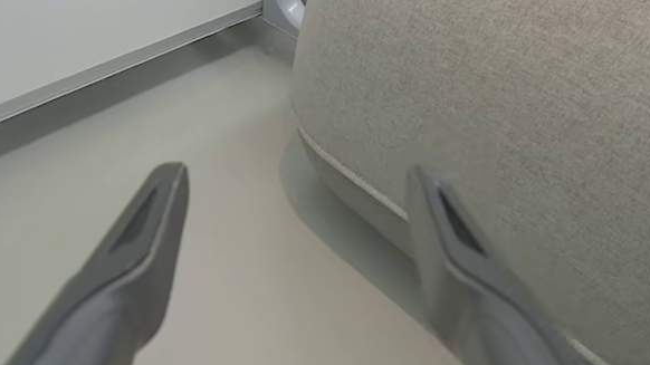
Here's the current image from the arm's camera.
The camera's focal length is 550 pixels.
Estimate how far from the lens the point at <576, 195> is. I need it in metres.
Estimated at 0.322 metres.

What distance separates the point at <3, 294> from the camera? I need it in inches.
17.6 inches, roughly.

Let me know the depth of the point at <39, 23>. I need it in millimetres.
It's roughly 481 millimetres from the lens.

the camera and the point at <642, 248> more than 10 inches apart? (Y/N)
Y

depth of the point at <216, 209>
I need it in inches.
Roughly 21.6 inches from the viewpoint.

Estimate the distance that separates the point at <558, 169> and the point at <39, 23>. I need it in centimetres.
Just about 45.7 centimetres.

